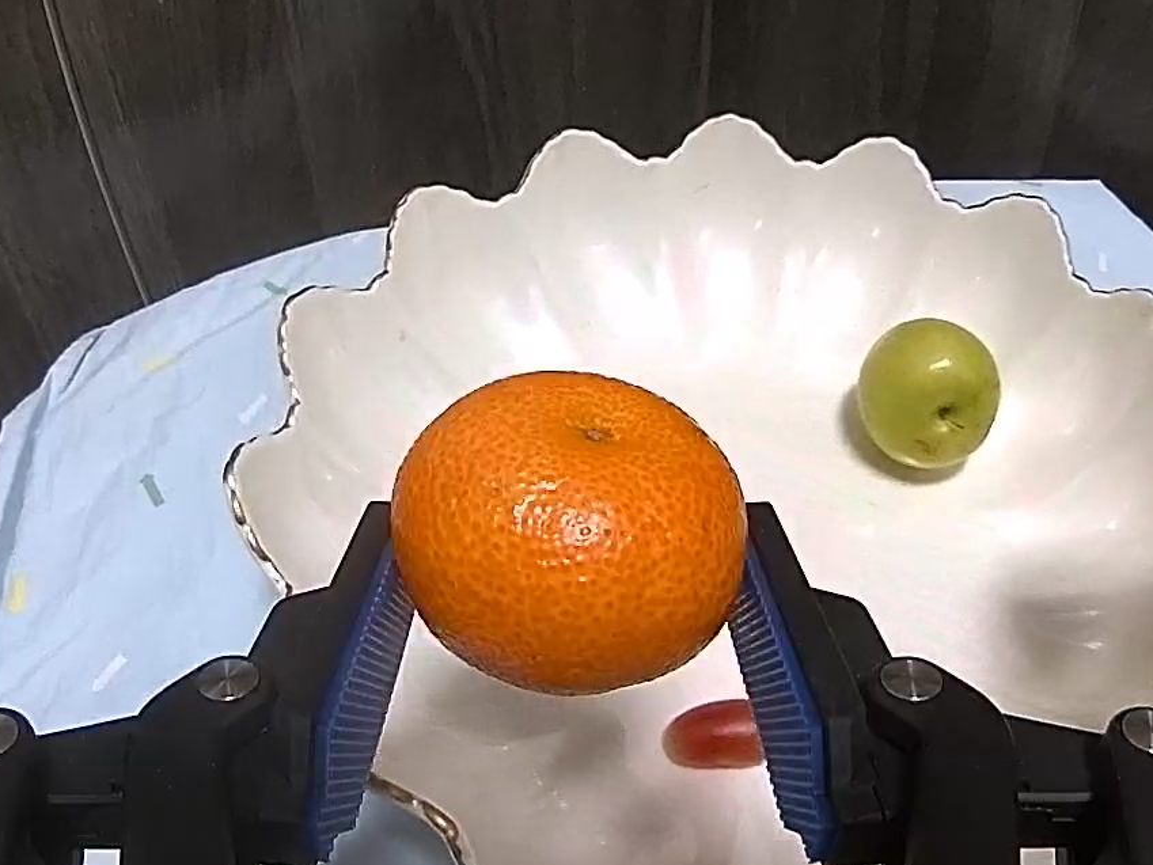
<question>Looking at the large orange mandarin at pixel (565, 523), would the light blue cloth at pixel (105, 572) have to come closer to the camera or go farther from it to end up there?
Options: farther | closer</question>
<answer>closer</answer>
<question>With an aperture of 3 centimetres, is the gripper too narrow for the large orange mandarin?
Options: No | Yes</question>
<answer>Yes</answer>
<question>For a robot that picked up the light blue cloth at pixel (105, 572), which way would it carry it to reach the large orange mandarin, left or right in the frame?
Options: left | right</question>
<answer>right</answer>
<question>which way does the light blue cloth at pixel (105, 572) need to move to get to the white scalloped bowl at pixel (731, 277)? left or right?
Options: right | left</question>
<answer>right</answer>
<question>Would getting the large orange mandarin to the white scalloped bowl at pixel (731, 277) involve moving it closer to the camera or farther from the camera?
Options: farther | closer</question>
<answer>farther</answer>
